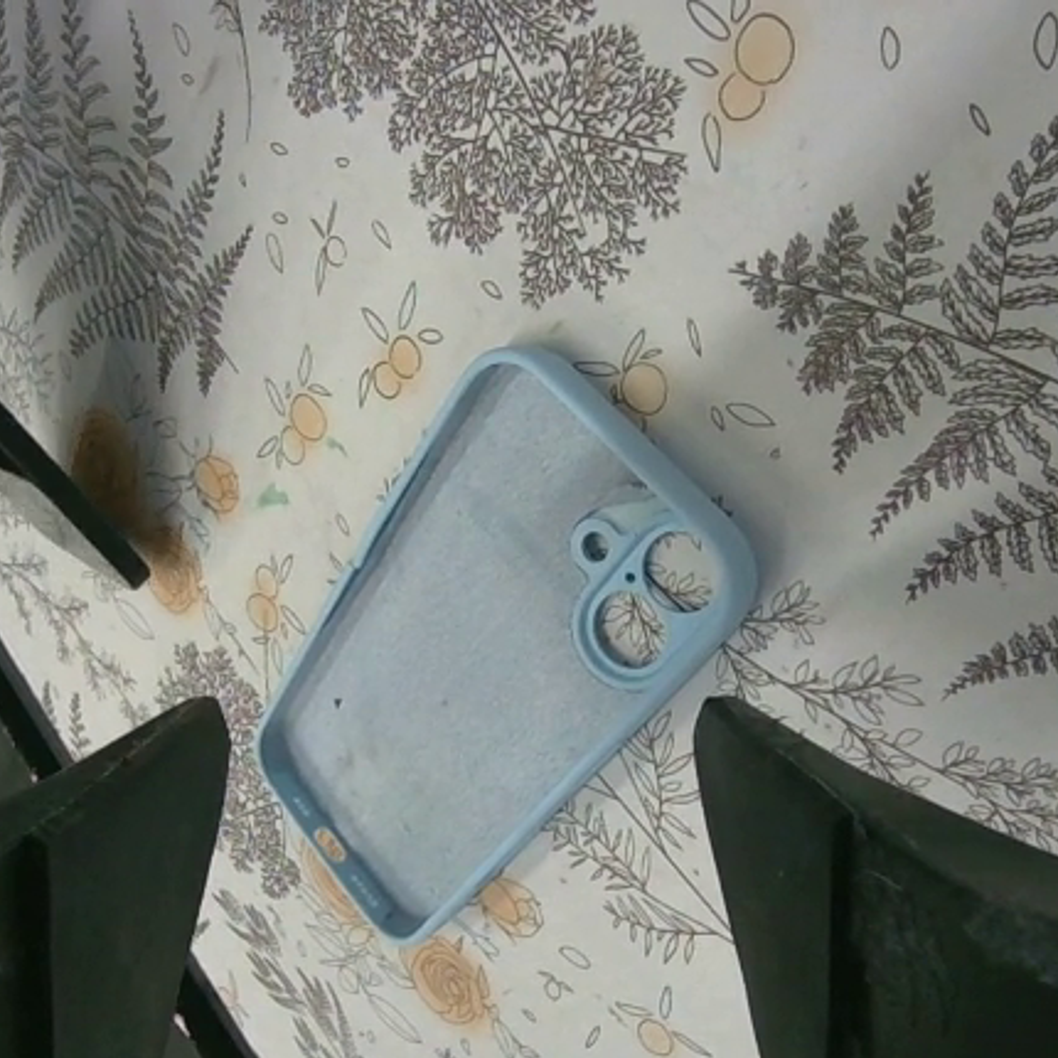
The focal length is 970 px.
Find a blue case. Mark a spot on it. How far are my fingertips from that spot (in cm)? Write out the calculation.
Where the fingertips would meet: at (453, 726), depth: about 14.9 cm
Blue case: at (544, 579), depth: about 20.9 cm
Ahead = object depth - fingertip depth = 20.9 - 14.9 = 6.0 cm
Right of the fingertips: about 1.9 cm
Down from the fingertips: about -2.4 cm
Straight-line distance = sqrt(ahead^2 + right^2 + down^2) = sqrt(6.0^2 + 1.9^2 + (-2.4)^2) = 6.7 cm
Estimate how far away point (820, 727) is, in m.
0.18
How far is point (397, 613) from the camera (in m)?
0.24
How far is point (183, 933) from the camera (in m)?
0.13
